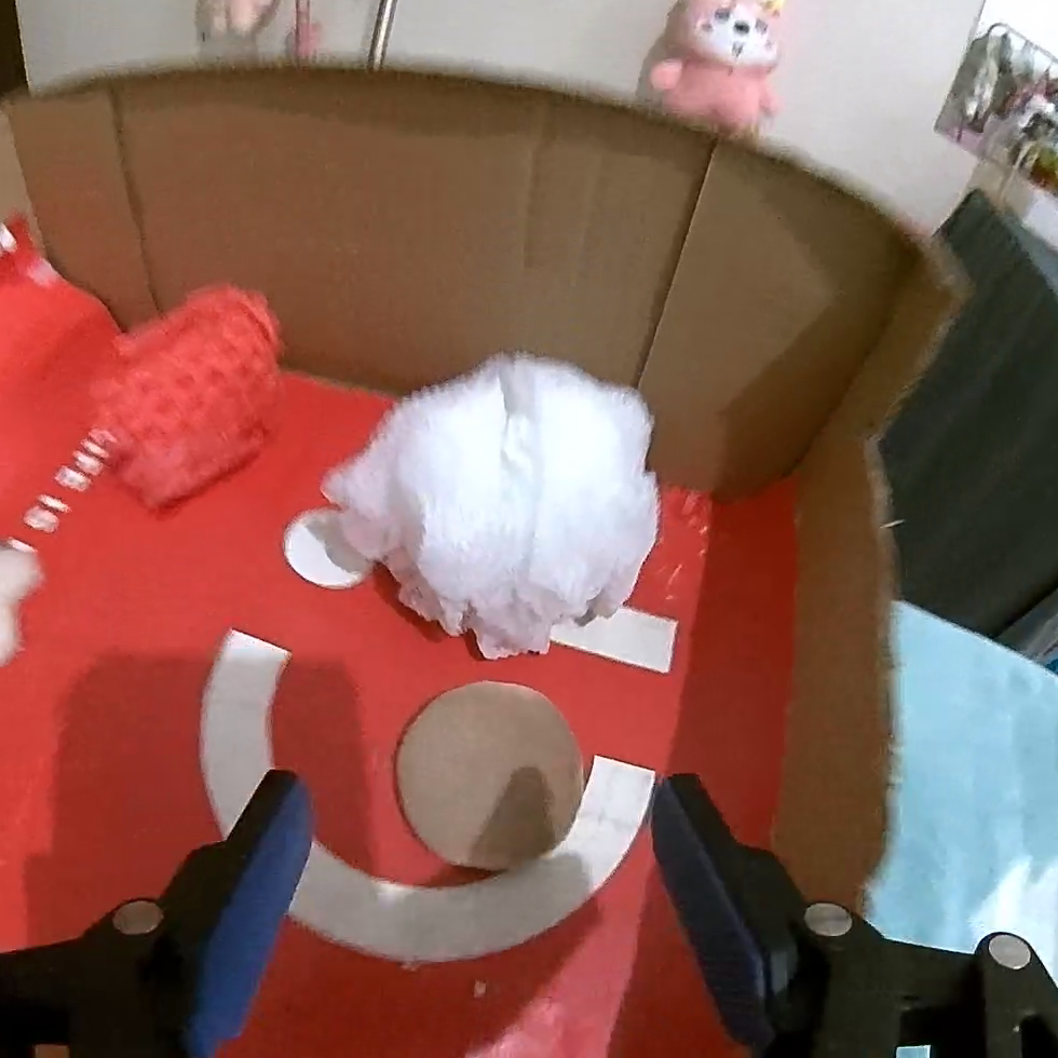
Dragging a cursor across the photo from the right edge to the left edge, which would it pass first, the pouch or the sponge? The sponge.
From the camera's viewpoint, would 'go left of the sponge' be a good hint for finding the pouch? Yes.
Treating the image as a 2D array with row 0 at the bottom, is the pouch in a higher-numbered row than the sponge? Yes.
